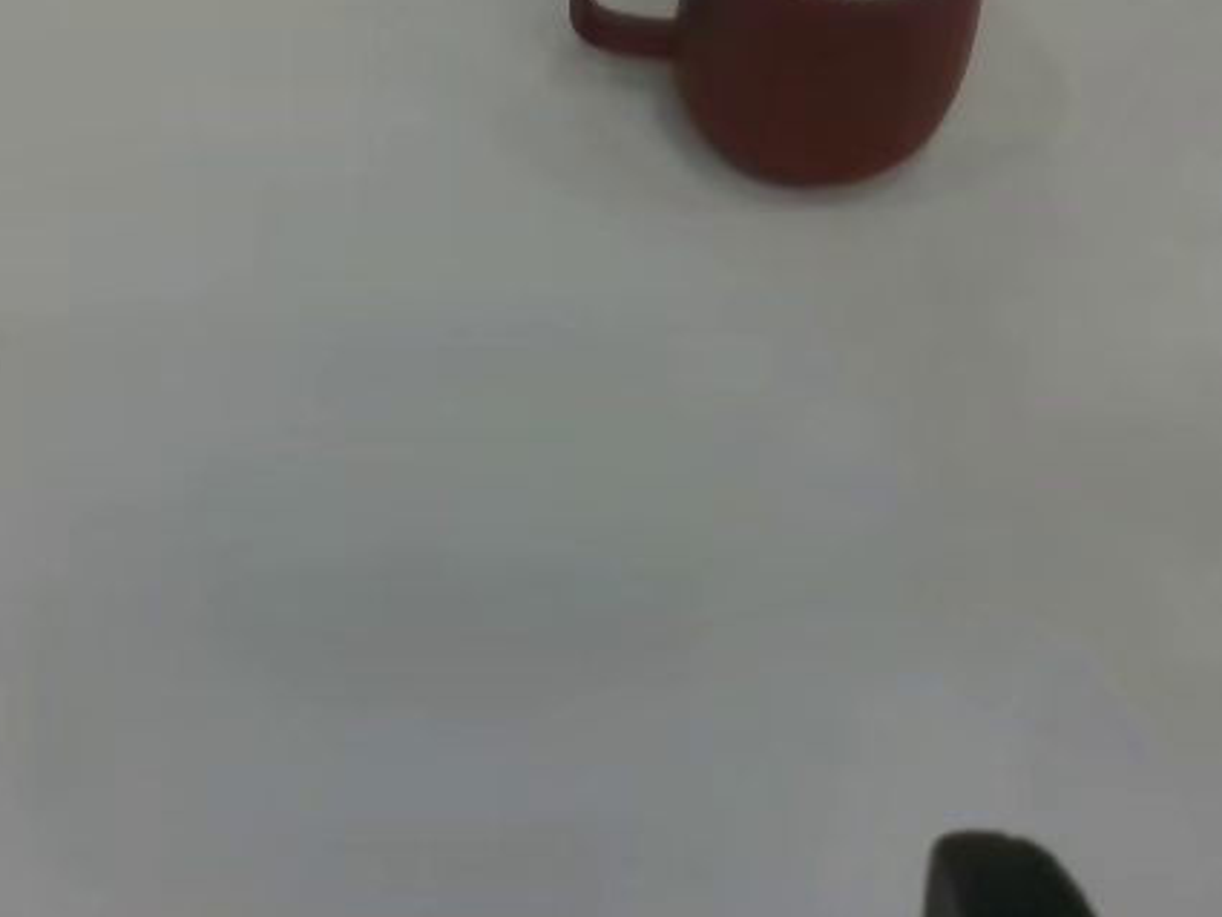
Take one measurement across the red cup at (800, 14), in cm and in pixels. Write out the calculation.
Physical size ≈ 13.2 cm
Edge pixels: (570, 14), (976, 14)
Apparent size = 976 - 570 = 406 px
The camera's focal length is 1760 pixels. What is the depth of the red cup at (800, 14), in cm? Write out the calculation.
Depth = focal length · physical size / apparent size = 1760 · 13.2 / 406 = 57.2 cm
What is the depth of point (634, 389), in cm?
54.3
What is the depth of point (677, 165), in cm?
57.9
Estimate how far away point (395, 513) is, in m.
0.524
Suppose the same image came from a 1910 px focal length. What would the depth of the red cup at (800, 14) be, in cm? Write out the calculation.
Depth = focal length · physical size / apparent size = 1910 · 13.2 / 406 = 62.1 cm
